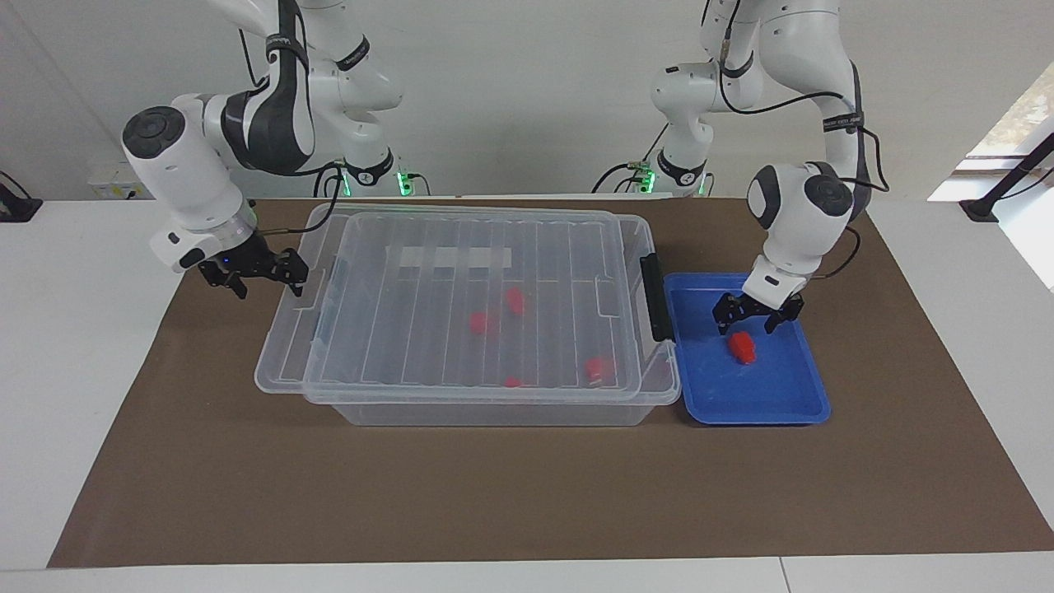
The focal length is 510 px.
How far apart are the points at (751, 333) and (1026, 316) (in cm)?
62.4
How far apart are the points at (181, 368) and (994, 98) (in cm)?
258.9
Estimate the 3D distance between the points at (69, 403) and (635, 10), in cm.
165.3
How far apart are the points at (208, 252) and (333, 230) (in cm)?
27.7
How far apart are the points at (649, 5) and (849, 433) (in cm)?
126.4
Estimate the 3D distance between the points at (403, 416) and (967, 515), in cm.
96.7
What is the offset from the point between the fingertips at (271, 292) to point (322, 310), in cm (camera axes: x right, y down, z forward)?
9.3, 3.0, -1.7
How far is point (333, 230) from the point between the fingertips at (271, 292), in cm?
16.0
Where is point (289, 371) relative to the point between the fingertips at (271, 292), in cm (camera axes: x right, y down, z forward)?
7.4, 12.0, -9.1
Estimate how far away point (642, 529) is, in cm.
81.3
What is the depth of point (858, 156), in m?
0.800
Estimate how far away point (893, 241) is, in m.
1.197
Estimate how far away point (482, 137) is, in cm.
184.5
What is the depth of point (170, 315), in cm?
102.9
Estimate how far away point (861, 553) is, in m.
0.800
